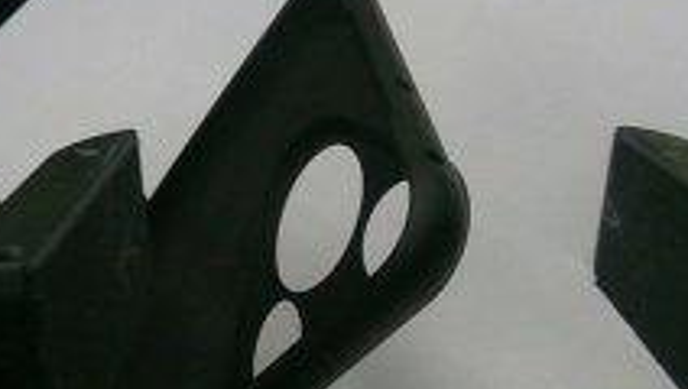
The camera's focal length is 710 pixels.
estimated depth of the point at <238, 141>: 160 millimeters
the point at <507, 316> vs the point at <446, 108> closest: the point at <507, 316>
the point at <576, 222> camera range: 244 millimeters
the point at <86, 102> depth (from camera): 390 millimeters
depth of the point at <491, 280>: 245 millimeters
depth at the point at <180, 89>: 363 millimeters
